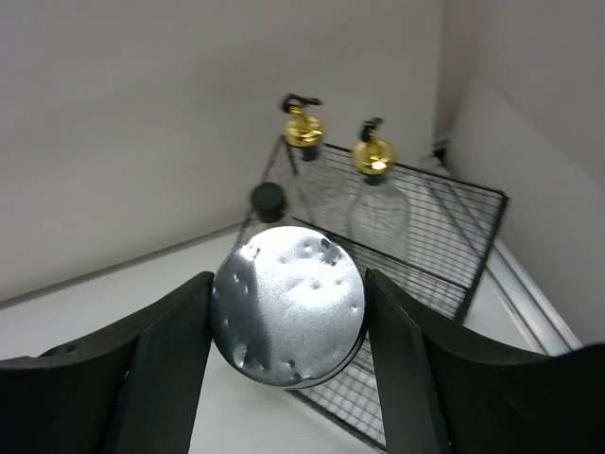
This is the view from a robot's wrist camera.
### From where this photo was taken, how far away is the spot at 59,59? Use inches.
about 17.3 inches

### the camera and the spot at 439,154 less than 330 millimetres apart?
no

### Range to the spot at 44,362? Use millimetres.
about 63 millimetres

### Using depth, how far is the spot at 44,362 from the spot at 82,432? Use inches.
about 0.5 inches

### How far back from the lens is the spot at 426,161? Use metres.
about 0.713 metres

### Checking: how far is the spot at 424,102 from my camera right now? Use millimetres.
about 615 millimetres

